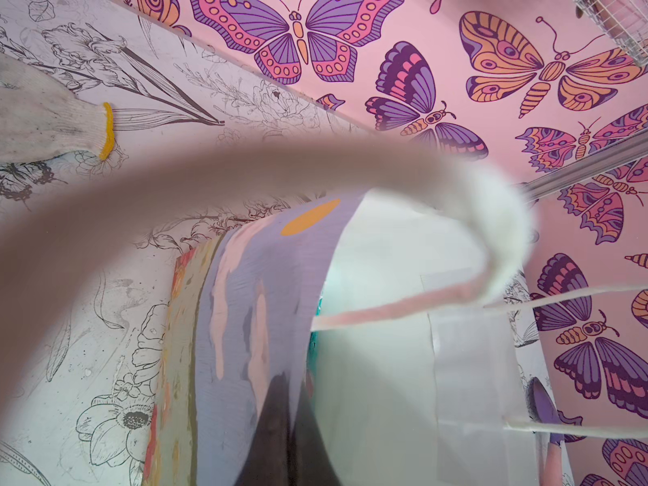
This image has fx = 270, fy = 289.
**Work out how far the surface at column 598, row 105 is from the camera's viewpoint. (Unit: metres) A rough figure will do.**
~0.61 m

**How far is the surface at column 96, row 397 from where the picture was taken (metres)? A rough figure will do.**
~0.25 m

**What's the camera's distance to the surface at column 234, row 191 (metres)? A rough figure will do.**
~0.39 m

**How far apart, point to point, are the surface at column 234, row 191 and the surface at column 541, row 205 (metres)? A rough figure will do.**
~0.82 m

